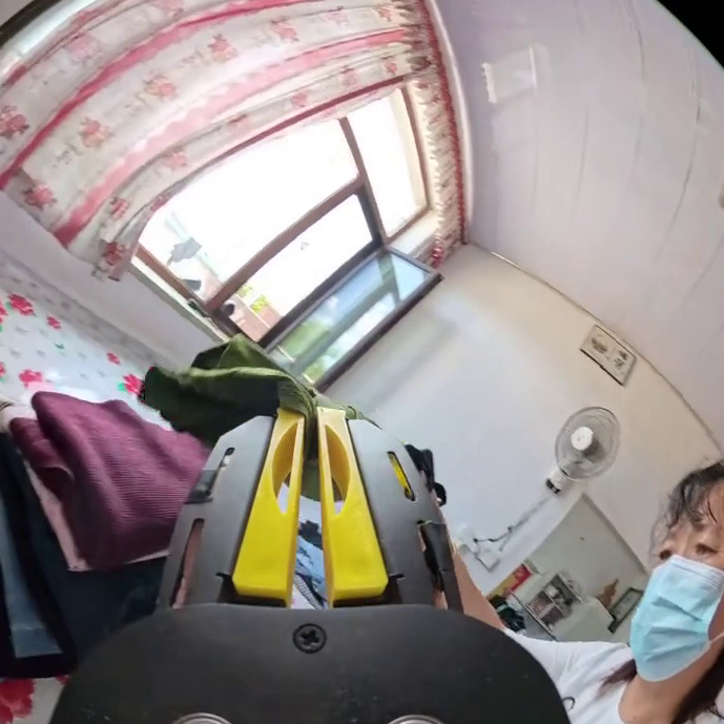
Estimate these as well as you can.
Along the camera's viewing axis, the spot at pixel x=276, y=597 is 0.05 m out.
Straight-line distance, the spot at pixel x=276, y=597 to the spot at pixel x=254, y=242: 2.34 m.
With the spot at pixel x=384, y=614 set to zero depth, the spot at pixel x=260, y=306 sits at 2.35 m.
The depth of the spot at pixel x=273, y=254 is 2.18 m.
